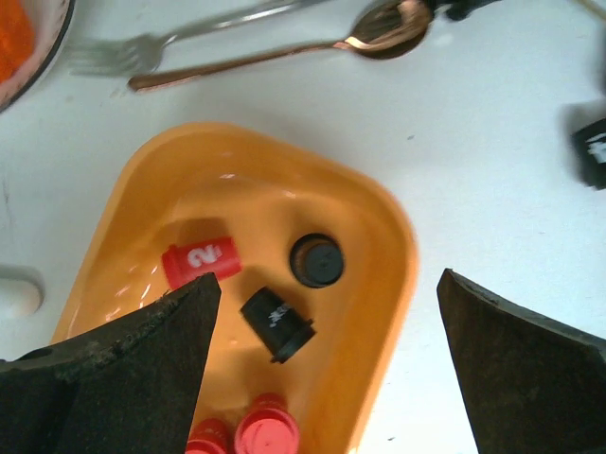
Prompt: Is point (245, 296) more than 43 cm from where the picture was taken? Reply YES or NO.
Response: NO

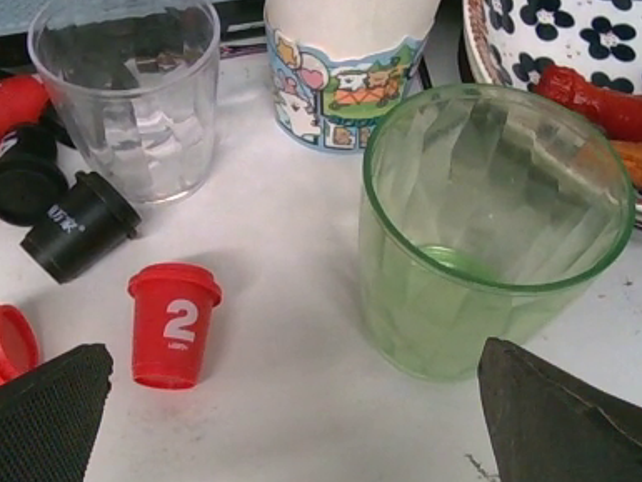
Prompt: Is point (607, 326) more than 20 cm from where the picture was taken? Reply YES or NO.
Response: YES

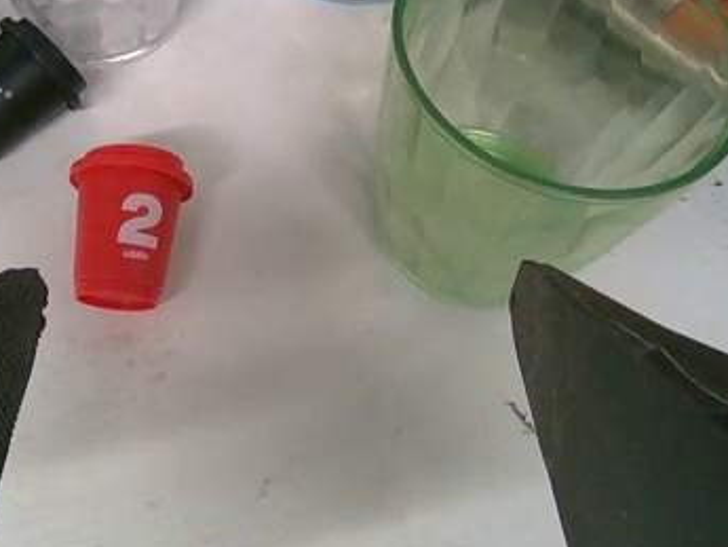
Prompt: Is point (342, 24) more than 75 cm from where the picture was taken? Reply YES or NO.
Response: NO

